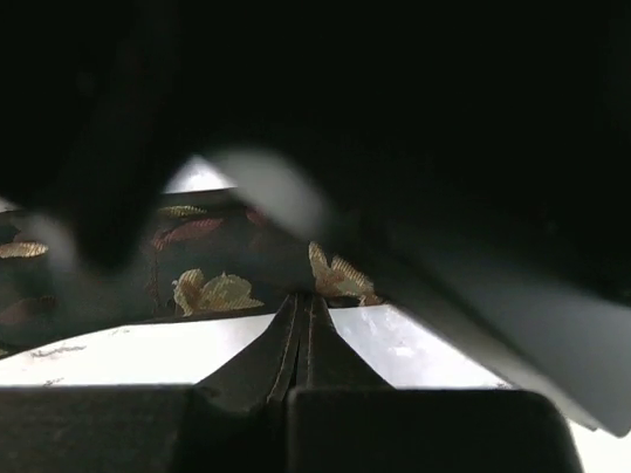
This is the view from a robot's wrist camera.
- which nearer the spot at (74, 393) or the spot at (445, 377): The spot at (74, 393).
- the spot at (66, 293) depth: 5.3 inches.
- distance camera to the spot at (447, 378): 6.4 inches.
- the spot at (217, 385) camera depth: 3.1 inches.
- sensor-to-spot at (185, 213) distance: 5.5 inches.
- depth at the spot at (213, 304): 5.7 inches.
